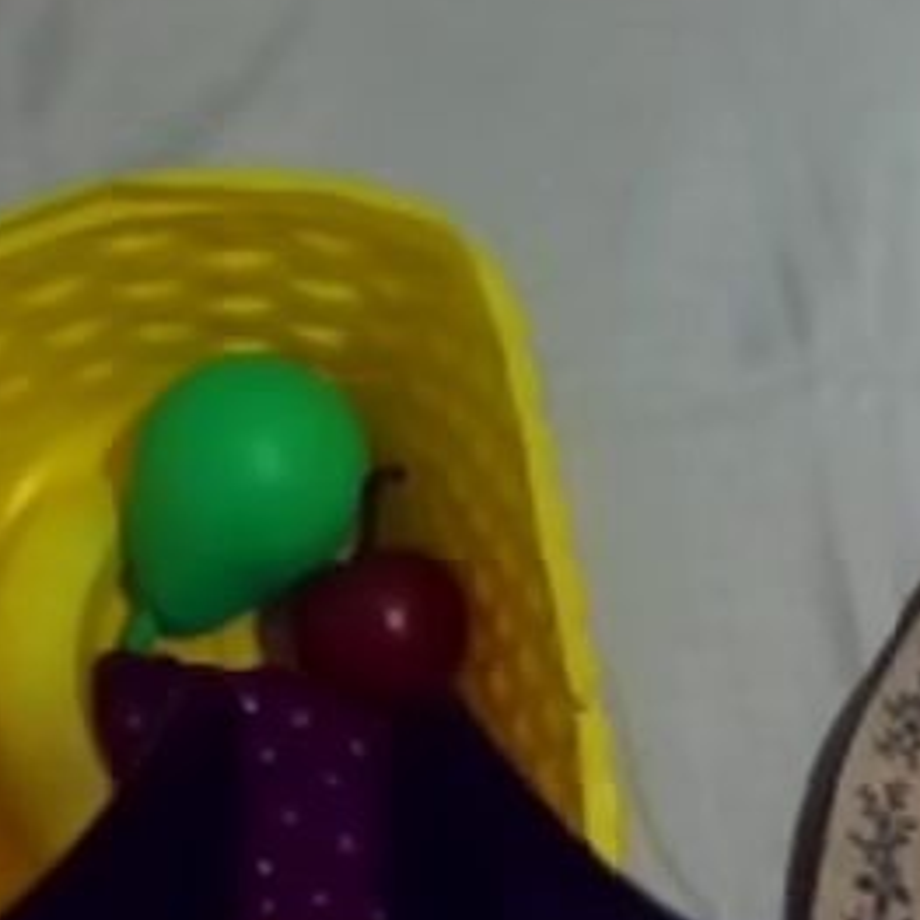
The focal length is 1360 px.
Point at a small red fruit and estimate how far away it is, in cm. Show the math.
Pixel: (383, 620)
Endpoints: (292, 624), (466, 624)
Span in the image = 466 - 292 = 174 px
Real span ~ 4.9 cm
Distance = focal length * real span / span in the image = 1360 * 4.9 / 174 = 38.3 cm
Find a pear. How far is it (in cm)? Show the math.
Pixel: (243, 487)
Endpoints: (244, 351), (244, 613)
Span in the image = 613 - 351 = 262 px
Real span ~ 7.5 cm
Distance = focal length * real span / span in the image = 1360 * 7.5 / 262 = 38.9 cm
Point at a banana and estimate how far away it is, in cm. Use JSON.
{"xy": [43, 662], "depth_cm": 39.1}
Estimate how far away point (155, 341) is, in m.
0.397
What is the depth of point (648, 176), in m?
0.464
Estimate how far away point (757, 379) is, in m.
0.430
